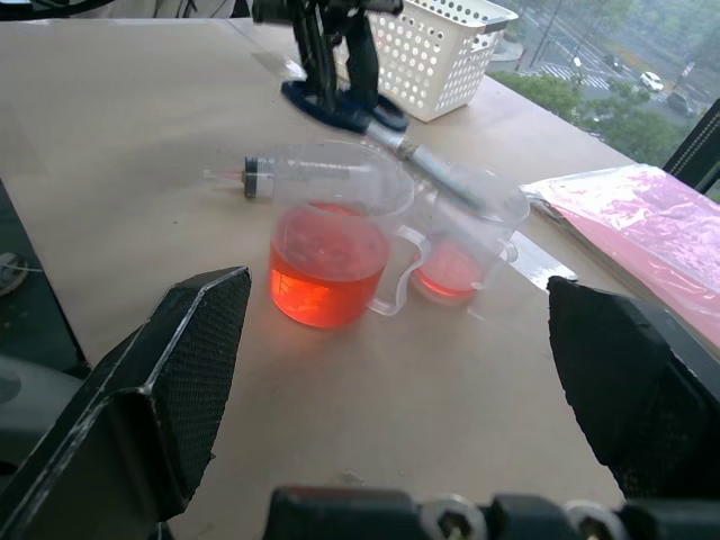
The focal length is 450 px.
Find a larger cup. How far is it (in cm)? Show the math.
Pixel: (311, 287)
Endpoints: (349, 143), (349, 322)
Size in the image = 322 - 143 = 179 px
Real size ≈ 12.6 cm
Distance from the camera = focal length × real size / size in the image = 450 × 12.6 / 179 = 31.7 cm
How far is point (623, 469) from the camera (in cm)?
7.2
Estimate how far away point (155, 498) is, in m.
0.066
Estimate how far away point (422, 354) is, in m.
0.317
